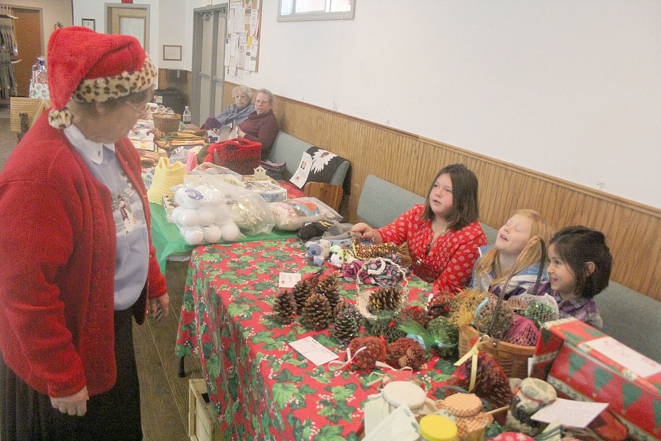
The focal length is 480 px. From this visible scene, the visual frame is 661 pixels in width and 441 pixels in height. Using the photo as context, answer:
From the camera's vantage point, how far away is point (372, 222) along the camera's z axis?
324 centimetres

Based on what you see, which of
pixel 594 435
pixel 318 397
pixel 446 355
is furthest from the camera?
pixel 446 355

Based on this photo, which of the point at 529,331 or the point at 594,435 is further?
the point at 529,331

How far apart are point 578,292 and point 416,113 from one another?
172 cm

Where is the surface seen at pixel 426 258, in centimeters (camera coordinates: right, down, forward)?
(44, 17, 222)

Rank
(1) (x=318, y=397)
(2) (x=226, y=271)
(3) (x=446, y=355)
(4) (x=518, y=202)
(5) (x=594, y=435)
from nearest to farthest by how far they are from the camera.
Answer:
(5) (x=594, y=435), (1) (x=318, y=397), (3) (x=446, y=355), (2) (x=226, y=271), (4) (x=518, y=202)

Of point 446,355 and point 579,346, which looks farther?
point 446,355

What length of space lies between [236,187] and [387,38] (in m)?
1.50

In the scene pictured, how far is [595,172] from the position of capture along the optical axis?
6.57 ft

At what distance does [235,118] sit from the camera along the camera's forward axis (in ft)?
16.5

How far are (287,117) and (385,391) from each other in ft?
13.1

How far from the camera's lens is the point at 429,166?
288 centimetres

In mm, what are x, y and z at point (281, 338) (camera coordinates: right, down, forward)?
(-147, 355, 1447)

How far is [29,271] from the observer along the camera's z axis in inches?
39.6

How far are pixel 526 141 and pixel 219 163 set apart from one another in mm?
1949

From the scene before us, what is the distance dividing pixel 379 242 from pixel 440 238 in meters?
0.33

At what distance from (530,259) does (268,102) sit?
3586 millimetres

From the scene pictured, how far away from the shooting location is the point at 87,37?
1094 millimetres

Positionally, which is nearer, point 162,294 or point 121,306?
point 121,306

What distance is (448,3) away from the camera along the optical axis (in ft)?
8.80

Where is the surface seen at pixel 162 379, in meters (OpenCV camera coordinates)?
(-0.83, 0.79, 2.40)

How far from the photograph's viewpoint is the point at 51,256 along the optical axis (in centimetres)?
103

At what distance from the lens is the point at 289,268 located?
6.61 ft
